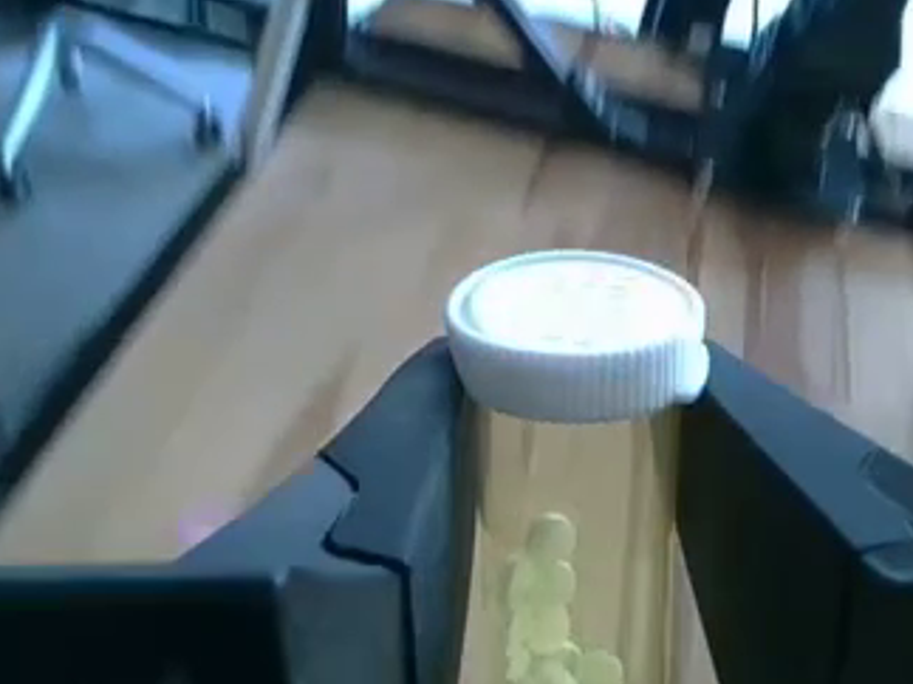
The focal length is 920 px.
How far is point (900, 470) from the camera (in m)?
0.072
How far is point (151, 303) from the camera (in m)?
0.536
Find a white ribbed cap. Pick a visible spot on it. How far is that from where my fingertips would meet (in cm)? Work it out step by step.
Where the fingertips would meet: at (580, 370), depth: about 10.9 cm
White ribbed cap: at (575, 323), depth: about 9.0 cm
Forward = object depth - fingertip depth = 9.0 - 10.9 = -1.9 cm
Right of the fingertips: about -0.2 cm
Down from the fingertips: about -0.8 cm
Distance = sqrt(forward^2 + right^2 + down^2) = sqrt((-1.9)^2 + (-0.2)^2 + (-0.8)^2) = 2.1 cm
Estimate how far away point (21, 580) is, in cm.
3.5
